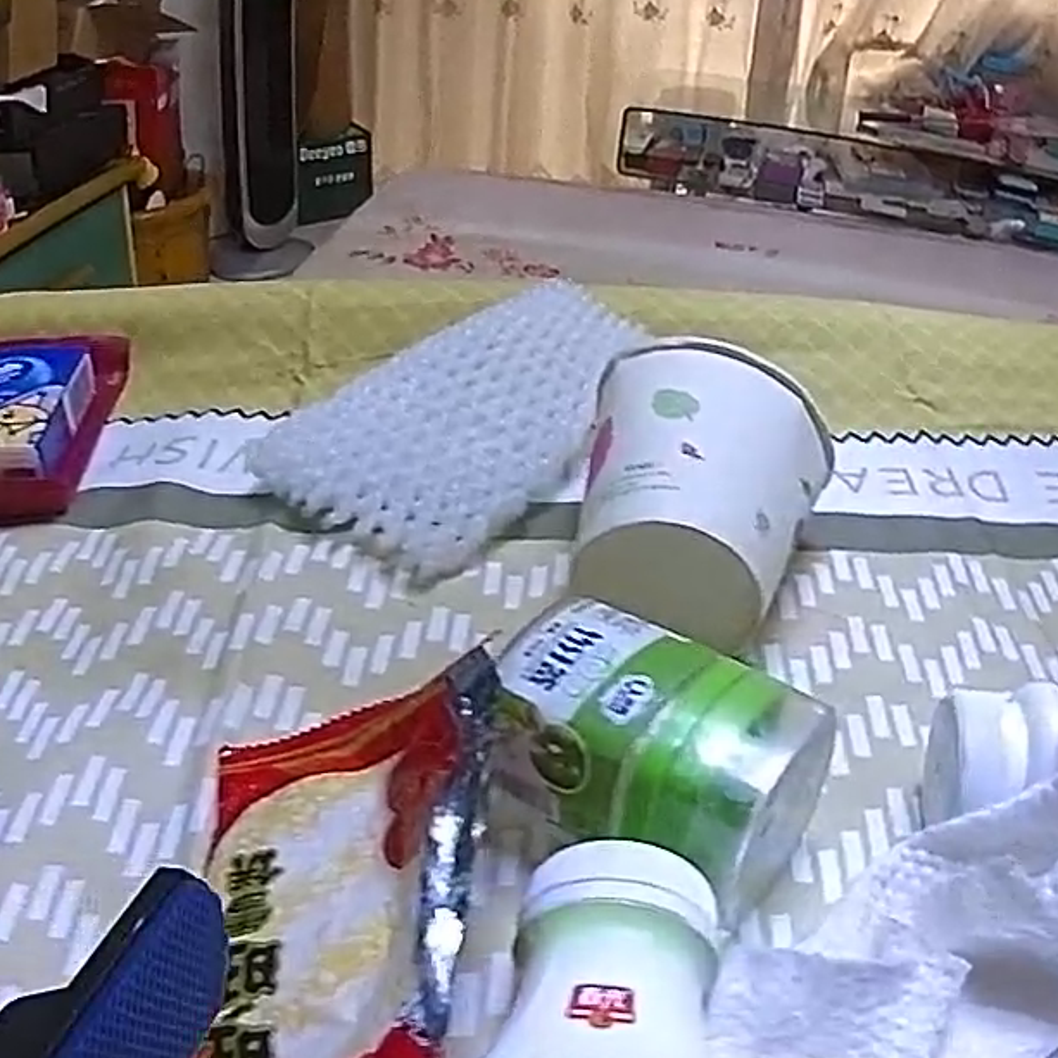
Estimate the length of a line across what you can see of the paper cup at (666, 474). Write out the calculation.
Actual size ≈ 6.4 cm
Edges: (591, 444), (798, 527)
Apparent size = √((798 - 591)² + (527 - 444)²) = 223 px
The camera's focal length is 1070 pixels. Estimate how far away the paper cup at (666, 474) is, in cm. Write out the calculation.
Depth = focal length × actual size / apparent size = 1070 × 6.4 / 223 = 30.7 cm
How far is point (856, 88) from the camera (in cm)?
264.3
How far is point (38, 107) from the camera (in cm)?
163.0
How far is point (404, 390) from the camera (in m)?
0.37
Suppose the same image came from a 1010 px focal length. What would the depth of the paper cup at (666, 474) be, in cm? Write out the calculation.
Depth = focal length × actual size / apparent size = 1010 × 6.4 / 223 = 29.0 cm
